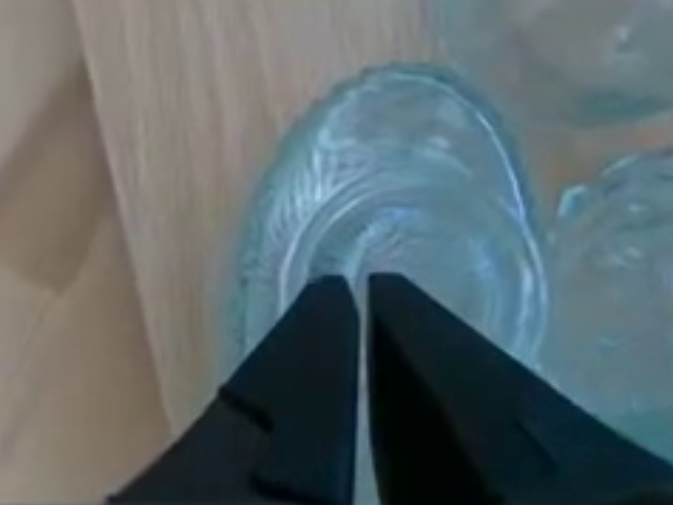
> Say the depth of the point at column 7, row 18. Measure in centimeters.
22.8
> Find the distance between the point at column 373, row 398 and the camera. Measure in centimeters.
9.3
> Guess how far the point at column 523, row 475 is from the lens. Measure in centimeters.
6.4
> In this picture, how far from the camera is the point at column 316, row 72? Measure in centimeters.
20.1
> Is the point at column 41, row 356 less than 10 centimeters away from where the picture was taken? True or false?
false
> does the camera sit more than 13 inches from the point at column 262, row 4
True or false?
false
